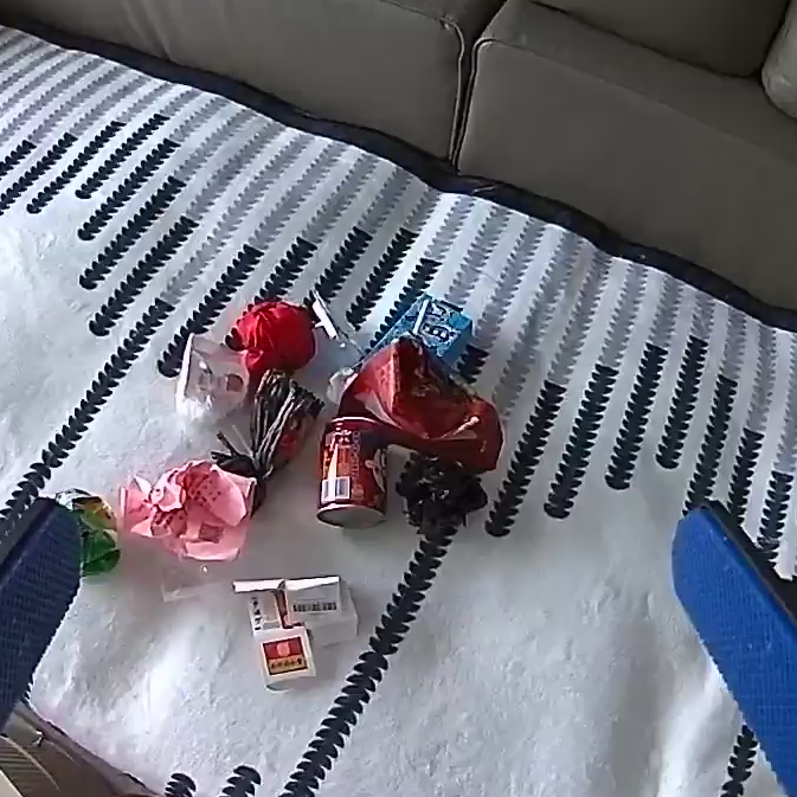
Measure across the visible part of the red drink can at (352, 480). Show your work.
Real size ~ 10.0 cm
Endpoints: (351, 526), (355, 417)
Size in the image = sqrt((355 - 351)**2 + (526 - 417)**2) = 109 px
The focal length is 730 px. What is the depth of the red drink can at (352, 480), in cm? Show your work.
Distance from the camera = focal length * real size / size in the image = 730 * 10.0 / 109 = 67.0 cm
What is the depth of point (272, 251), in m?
0.832
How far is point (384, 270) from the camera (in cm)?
85.3
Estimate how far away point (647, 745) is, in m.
0.547
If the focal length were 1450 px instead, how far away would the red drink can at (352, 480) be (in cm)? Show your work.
Distance from the camera = focal length * real size / size in the image = 1450 * 10.0 / 109 = 133.0 cm
